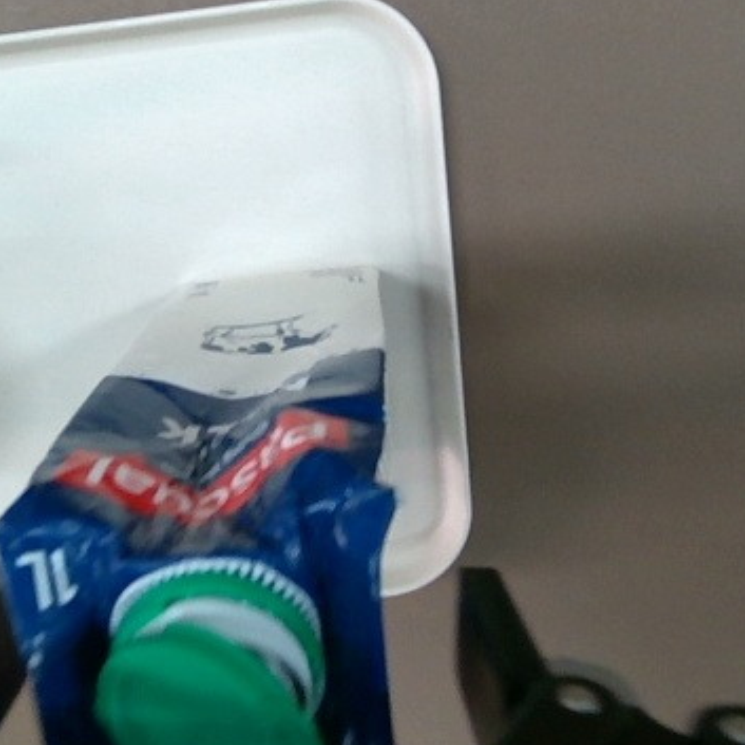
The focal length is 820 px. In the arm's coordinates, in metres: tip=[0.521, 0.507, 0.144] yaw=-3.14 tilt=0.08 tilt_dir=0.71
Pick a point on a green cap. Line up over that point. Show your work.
Green cap: pixel (216, 686)
Where the gripper would land: (296, 392)
Error right in the picture: about 0.003 m
Error up in the picture: about 0.021 m, after correcting for the viewing angle (in raw pixels, the point is below the landing spot)
Picture right, in the arm's axes = (cos(yaw), sin(yaw)) = (cos(-3.14), sin(-3.14)) = (-1.000, -0.002)
Picture up, in the arm's axes = (-sin(yaw), cos(yaw)) = (0.002, -1.000)
Move = error right * picture right + error up * picture up = 0.003 * (-1.000, -0.002) + 0.021 * (0.002, -1.000) = (-0.003, -0.021) m
Goal = tip + move = (0.521, 0.507) + (-0.003, -0.021) = (0.518, 0.486) m
Distance to move = sqrt((-0.003)^2 + (-0.021)^2) = 0.021 m
Lined up already (within 0.02 m)? 0.021 >= 0.02, so no
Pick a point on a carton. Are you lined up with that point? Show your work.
Carton: pixel (224, 486)
Where the gripper would land: (296, 392)
Error right in the picture: about 0.001 m
Error up in the picture: about 0.038 m, after correcting for the viewing angle (in raw pixels, the point is below the landing spot)
Picture right, in the arm's axes = (cos(yaw), sin(yaw)) = (cos(-3.14), sin(-3.14)) = (-1.000, -0.002)
Picture up, in the arm's axes = (-sin(yaw), cos(yaw)) = (0.002, -1.000)
Move = error right * picture right + error up * picture up = 0.001 * (-1.000, -0.002) + 0.038 * (0.002, -1.000) = (-0.001, -0.038) m
Goal = tip + move = (0.521, 0.507) + (-0.001, -0.038) = (0.520, 0.469) m
Distance to move = sqrt((-0.001)^2 + (-0.038)^2) = 0.038 m
Lined up (within 0.02 m)? 0.038 >= 0.02, so no
